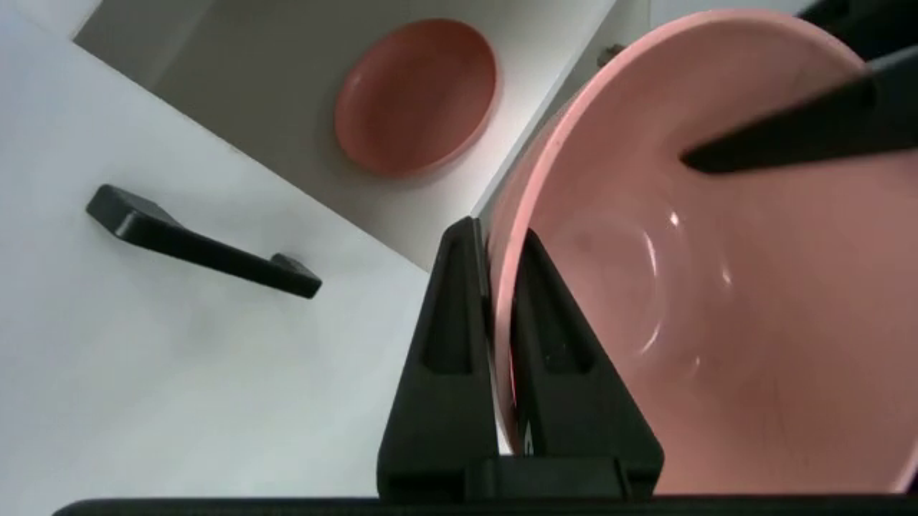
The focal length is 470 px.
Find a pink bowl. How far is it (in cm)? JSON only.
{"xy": [717, 287], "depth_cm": 18.5}
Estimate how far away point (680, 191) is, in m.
0.177
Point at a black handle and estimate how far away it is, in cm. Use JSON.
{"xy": [201, 245], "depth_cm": 18.2}
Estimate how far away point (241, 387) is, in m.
0.260
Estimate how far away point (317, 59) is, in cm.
54.1
